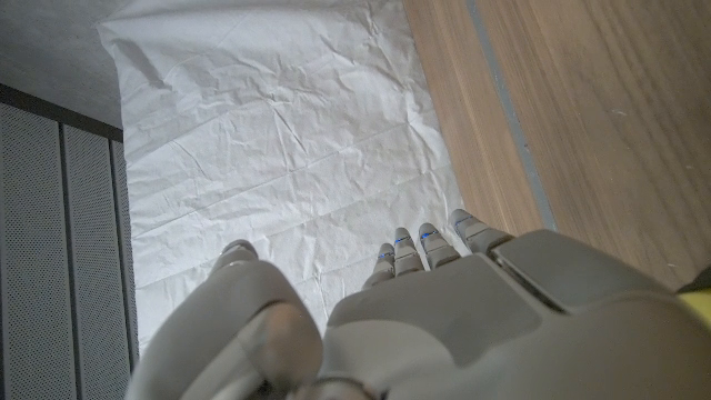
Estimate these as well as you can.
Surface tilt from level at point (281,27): 84°
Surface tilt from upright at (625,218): 90°
